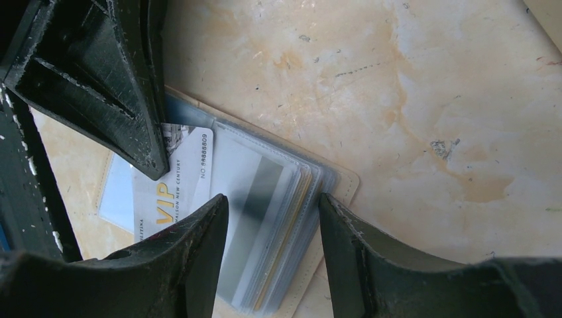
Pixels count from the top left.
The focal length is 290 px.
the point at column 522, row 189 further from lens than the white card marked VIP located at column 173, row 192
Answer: no
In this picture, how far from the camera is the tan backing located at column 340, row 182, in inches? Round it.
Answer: 6
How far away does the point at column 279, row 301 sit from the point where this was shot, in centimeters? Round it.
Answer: 17
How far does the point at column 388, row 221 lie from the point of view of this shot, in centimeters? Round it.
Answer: 15
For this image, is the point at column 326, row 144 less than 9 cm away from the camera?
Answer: no
